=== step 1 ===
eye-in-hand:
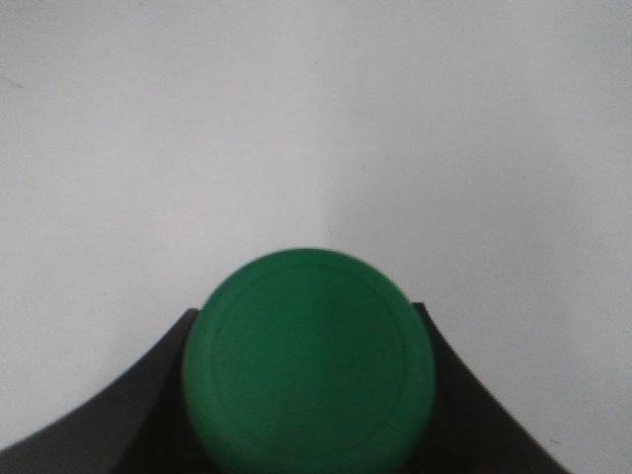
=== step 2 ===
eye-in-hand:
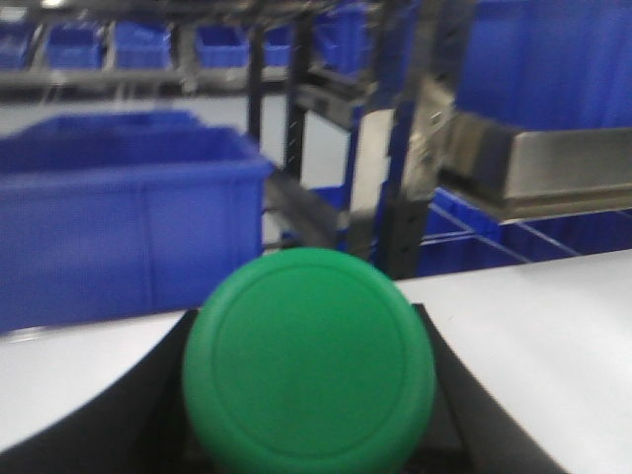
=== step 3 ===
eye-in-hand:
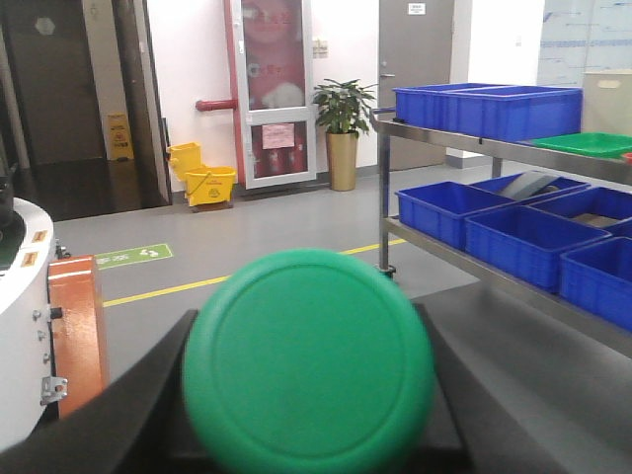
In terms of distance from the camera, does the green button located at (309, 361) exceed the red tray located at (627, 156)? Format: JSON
{"answer": false}

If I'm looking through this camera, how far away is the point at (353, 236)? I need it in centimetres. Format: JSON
{"answer_cm": 338.9}

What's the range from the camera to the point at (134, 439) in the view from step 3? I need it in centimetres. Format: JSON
{"answer_cm": 7.0}

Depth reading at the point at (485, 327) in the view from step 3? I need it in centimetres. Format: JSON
{"answer_cm": 219.4}

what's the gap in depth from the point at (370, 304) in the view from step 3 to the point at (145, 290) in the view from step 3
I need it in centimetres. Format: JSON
{"answer_cm": 260.4}

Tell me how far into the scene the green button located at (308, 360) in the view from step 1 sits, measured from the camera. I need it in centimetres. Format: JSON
{"answer_cm": 7.7}

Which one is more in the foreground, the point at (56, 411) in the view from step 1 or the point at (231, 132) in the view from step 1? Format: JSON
{"answer": "point at (56, 411) in the view from step 1"}

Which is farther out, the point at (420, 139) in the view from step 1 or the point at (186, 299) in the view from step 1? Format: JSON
{"answer": "point at (420, 139) in the view from step 1"}

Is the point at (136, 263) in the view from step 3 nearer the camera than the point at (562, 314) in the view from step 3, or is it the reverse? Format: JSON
{"answer": "point at (562, 314) in the view from step 3"}

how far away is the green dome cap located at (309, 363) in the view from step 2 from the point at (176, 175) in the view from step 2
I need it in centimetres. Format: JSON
{"answer_cm": 47.2}

